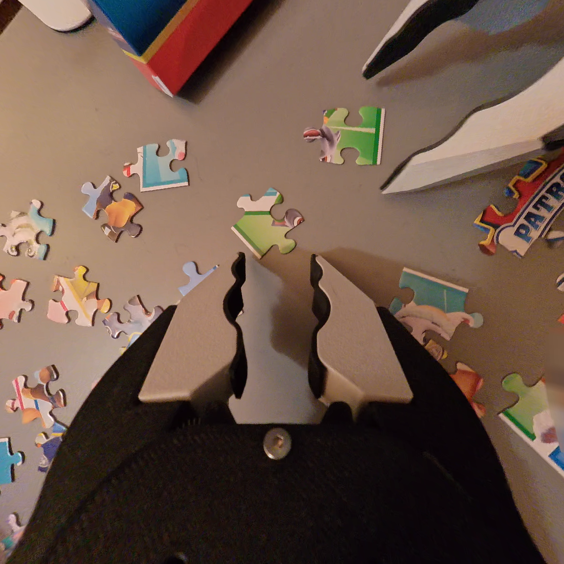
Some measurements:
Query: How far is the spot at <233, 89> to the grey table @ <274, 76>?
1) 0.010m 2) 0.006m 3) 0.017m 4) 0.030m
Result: 4
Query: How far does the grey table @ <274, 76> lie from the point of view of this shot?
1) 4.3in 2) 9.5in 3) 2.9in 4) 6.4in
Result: 4
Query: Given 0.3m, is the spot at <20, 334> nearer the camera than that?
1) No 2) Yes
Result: 2
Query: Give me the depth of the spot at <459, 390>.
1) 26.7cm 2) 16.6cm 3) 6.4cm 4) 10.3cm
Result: 3
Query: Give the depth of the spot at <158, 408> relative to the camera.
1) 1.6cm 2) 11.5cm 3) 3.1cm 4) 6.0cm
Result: 4
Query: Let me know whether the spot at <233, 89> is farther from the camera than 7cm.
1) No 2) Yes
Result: 2
